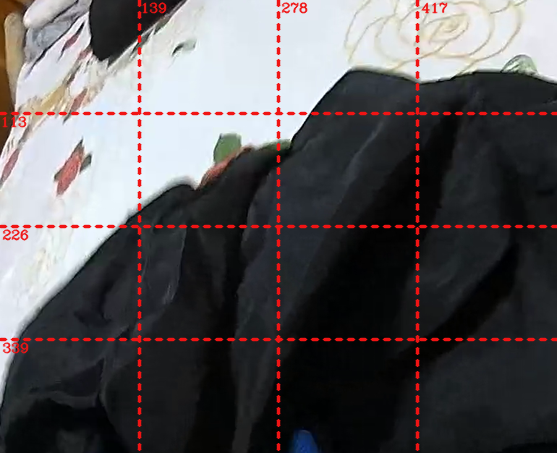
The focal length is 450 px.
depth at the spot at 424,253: 5.3 in
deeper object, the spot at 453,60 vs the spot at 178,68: the spot at 178,68
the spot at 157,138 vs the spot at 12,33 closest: the spot at 157,138
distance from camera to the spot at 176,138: 18.7 in
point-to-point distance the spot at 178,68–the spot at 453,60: 14.7 in
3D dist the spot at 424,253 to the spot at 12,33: 62.5 in
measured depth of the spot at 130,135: 21.8 in
